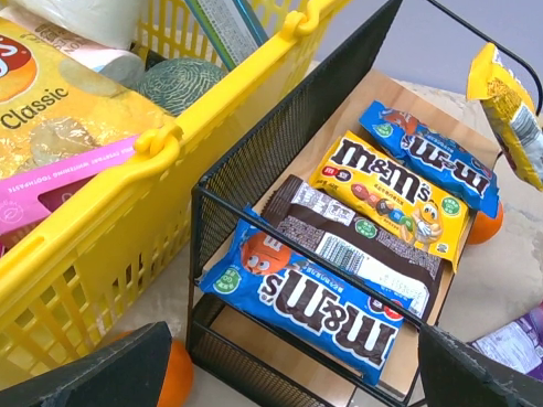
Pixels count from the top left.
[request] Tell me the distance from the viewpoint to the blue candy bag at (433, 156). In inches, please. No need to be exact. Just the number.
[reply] 14
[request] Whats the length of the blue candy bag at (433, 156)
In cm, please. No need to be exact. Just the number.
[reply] 13
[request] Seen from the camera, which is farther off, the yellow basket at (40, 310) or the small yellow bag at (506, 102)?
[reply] small yellow bag
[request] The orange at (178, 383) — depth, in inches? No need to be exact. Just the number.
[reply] 13
